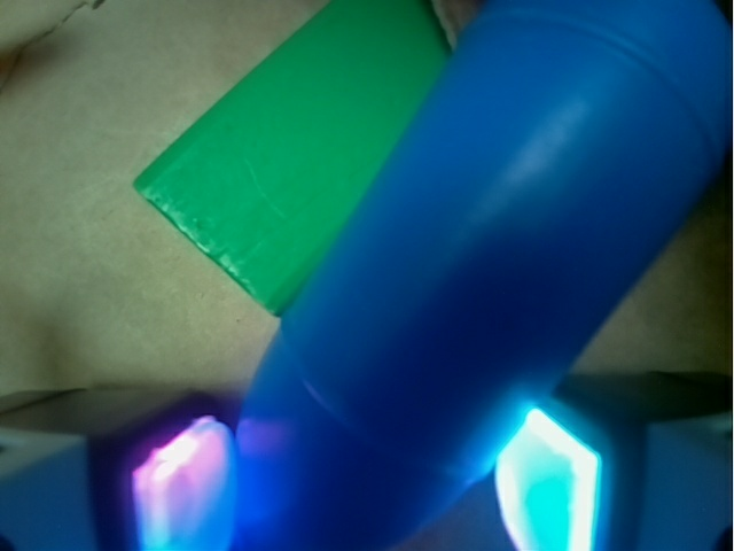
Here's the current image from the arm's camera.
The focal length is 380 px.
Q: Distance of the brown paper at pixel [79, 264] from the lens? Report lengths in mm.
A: 68mm
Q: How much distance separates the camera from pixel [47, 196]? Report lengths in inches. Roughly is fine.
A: 3in
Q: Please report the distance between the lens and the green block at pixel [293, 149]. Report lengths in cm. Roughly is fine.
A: 6cm
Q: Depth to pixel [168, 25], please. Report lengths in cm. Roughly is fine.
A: 7cm
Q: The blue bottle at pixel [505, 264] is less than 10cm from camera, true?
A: yes
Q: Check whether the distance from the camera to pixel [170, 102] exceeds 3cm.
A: yes
